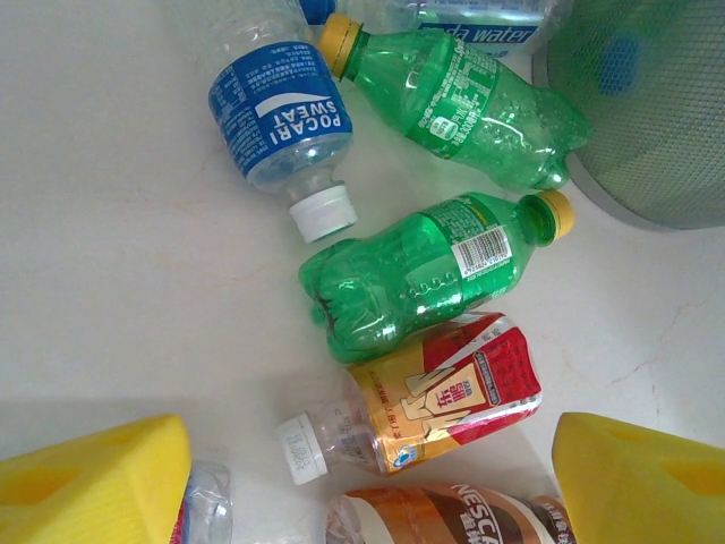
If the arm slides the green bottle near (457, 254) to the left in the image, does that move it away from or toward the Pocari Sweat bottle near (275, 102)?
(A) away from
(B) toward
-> B
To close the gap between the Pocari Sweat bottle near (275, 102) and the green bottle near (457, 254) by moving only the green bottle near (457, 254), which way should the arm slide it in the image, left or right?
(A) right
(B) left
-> B
